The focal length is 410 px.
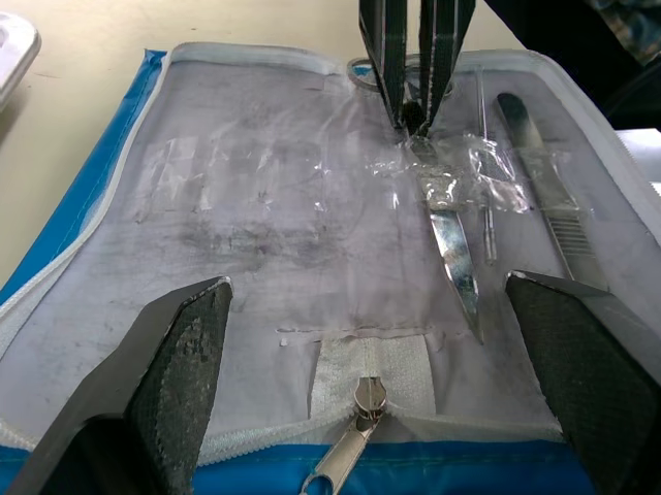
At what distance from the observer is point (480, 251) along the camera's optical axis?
11.3 cm

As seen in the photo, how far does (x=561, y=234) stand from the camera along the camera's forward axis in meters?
0.117

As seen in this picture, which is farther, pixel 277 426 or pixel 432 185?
pixel 432 185

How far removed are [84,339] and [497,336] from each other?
97mm

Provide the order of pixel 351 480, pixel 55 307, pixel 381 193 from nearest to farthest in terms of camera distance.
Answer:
1. pixel 351 480
2. pixel 55 307
3. pixel 381 193

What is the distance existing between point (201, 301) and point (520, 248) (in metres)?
0.086

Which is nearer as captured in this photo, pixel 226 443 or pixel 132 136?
pixel 226 443

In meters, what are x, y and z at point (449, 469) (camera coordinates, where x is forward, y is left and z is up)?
(0.080, -0.023, -0.044)

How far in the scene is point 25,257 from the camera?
11.1 cm

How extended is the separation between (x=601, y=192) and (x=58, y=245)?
0.164m

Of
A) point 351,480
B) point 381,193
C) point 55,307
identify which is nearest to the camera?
point 351,480

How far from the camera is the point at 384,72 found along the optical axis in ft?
0.452

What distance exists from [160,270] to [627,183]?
0.145 m

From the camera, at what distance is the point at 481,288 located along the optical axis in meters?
0.106

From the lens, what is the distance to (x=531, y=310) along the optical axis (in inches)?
3.48

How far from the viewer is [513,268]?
11.0cm

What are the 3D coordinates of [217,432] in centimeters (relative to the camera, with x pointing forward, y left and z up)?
(8.3, 2.3, -3.8)

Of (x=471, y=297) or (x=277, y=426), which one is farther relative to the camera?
(x=471, y=297)

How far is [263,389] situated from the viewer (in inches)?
3.50

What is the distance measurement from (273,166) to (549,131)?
102mm

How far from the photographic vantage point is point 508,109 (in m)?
0.157

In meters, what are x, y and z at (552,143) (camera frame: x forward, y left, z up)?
(0.144, -0.079, 0.037)

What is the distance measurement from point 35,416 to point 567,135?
0.582ft
